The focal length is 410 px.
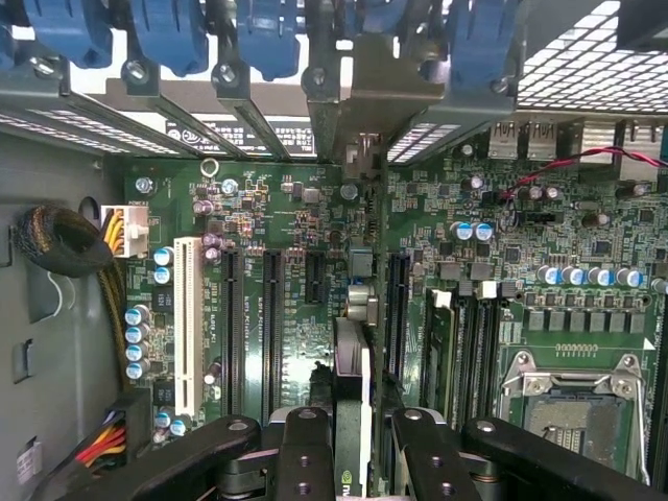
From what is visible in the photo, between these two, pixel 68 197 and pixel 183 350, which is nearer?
pixel 68 197

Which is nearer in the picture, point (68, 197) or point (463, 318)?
point (68, 197)

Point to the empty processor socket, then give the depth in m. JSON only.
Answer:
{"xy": [568, 402], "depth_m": 0.212}

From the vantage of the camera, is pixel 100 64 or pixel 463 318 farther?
pixel 463 318

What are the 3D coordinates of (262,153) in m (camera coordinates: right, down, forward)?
(-0.033, -0.047, 0.190)

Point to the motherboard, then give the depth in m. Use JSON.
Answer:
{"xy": [272, 208], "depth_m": 0.203}

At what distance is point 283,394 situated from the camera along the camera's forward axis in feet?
0.691

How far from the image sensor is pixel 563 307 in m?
0.209

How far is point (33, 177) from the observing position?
149mm

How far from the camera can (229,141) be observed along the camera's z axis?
15.9 cm

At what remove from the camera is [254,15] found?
0.251 ft

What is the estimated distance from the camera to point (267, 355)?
0.684ft

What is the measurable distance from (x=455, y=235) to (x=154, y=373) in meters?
0.166

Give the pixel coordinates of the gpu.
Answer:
(350, 365)

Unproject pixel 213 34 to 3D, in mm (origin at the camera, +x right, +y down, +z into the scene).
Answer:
(-25, -46, 86)

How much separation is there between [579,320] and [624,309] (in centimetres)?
2.6

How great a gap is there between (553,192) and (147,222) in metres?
0.195

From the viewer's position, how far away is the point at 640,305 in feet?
0.685

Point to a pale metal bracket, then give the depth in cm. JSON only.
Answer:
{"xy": [367, 100], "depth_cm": 9.5}

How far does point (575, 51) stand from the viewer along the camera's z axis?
0.351 feet

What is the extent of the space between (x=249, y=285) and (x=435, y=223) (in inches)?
3.83
